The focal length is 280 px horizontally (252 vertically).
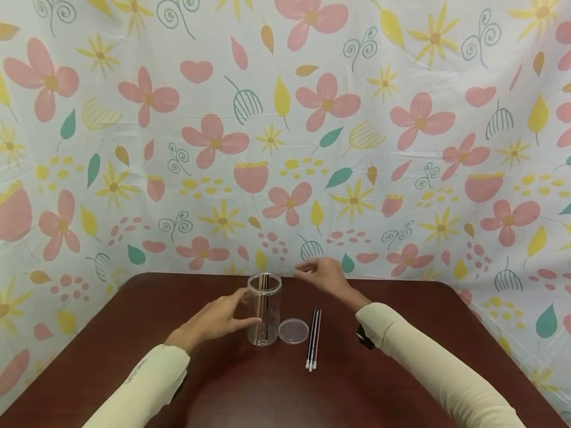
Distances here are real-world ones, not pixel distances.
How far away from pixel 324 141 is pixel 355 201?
0.655ft

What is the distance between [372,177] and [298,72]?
1.066 ft

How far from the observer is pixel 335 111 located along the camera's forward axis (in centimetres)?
65.9

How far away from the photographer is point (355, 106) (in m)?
0.642

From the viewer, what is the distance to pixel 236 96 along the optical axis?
0.648 meters

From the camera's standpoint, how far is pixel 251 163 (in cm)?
72.2

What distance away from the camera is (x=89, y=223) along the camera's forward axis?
699 mm

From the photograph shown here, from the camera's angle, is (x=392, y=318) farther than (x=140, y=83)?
No

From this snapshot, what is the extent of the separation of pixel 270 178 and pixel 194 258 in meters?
0.380

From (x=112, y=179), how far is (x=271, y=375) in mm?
639

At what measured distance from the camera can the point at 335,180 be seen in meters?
0.739

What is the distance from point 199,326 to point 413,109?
0.680 metres

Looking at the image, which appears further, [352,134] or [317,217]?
[317,217]

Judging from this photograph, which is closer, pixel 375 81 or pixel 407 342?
pixel 407 342

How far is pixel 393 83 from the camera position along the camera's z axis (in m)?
0.607

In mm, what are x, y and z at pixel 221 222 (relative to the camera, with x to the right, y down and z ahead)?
(-175, 26, 809)

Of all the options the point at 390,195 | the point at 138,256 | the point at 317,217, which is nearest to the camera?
the point at 390,195

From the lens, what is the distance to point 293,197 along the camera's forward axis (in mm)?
770

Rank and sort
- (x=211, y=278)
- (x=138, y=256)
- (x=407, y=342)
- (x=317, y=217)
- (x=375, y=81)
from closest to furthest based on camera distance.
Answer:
(x=407, y=342)
(x=375, y=81)
(x=317, y=217)
(x=138, y=256)
(x=211, y=278)

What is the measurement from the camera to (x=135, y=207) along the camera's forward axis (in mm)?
825

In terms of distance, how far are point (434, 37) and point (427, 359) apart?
68.1 cm

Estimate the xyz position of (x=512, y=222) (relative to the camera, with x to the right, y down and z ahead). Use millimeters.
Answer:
(590, 24, 681)

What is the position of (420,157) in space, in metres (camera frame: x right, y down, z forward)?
(0.332, -0.155, 0.666)
